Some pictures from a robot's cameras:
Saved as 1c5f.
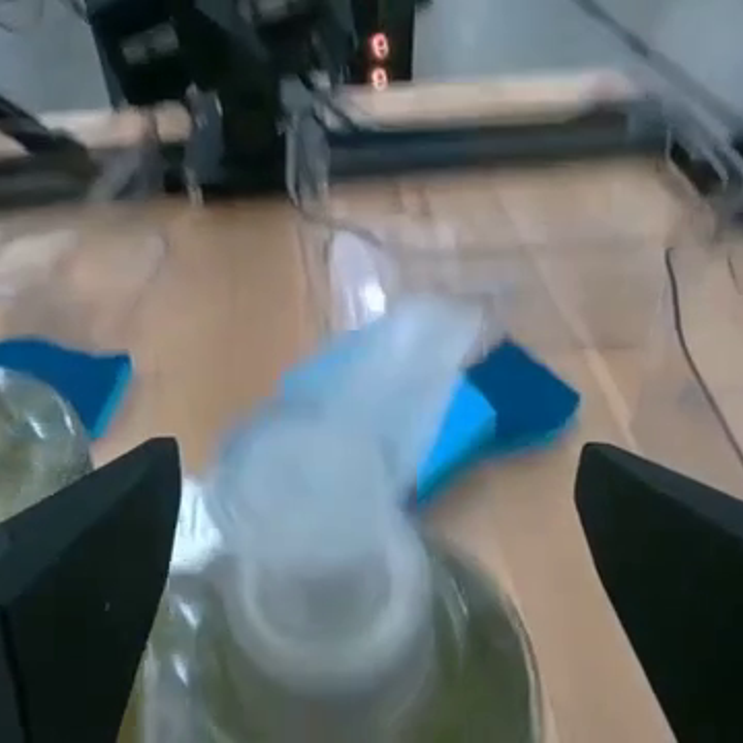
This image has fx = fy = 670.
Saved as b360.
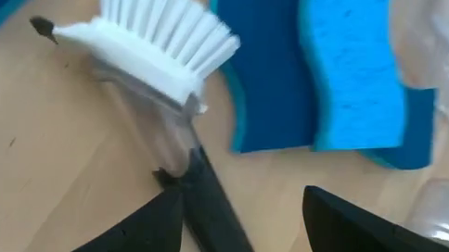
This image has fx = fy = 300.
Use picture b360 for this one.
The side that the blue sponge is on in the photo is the right.
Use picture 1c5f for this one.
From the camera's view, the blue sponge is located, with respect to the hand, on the left.
